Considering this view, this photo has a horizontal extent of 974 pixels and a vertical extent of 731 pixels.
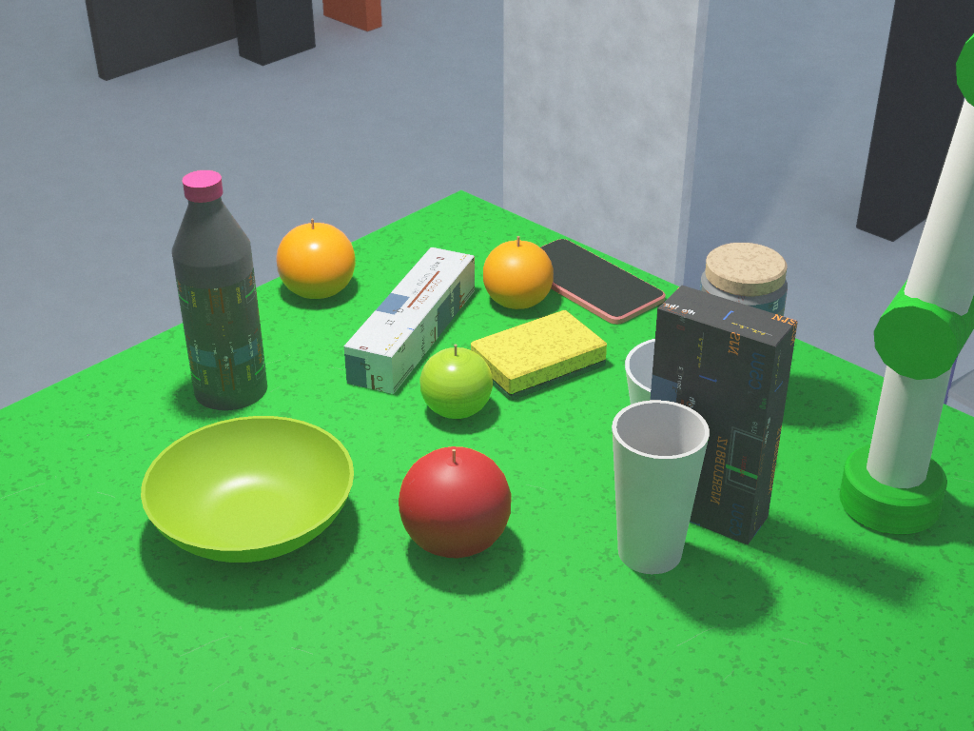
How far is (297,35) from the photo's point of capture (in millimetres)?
4202

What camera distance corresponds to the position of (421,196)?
3.43 m

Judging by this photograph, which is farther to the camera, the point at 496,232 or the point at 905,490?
the point at 496,232

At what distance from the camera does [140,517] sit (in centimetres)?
102.1

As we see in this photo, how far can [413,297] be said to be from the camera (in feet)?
3.96

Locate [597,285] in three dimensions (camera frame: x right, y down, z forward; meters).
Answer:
(0.107, -0.077, 1.284)

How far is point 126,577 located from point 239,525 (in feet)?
0.30

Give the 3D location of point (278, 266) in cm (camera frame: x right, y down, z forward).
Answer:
(-19.7, -9.3, 125.9)

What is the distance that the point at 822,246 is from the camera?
3208 millimetres

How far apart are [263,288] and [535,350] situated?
0.980ft

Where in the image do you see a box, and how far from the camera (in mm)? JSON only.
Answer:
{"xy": [731, 396], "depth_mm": 931}

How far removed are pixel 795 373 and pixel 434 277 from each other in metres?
0.34

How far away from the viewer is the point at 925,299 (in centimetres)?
90.1

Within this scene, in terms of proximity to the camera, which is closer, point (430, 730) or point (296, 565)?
point (430, 730)

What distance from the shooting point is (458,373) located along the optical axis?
1088 mm

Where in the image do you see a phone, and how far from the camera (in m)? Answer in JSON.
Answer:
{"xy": [599, 284], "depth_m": 1.285}

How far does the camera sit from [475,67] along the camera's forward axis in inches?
163.01

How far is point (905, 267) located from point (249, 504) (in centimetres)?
242.0

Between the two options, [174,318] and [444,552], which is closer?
[444,552]
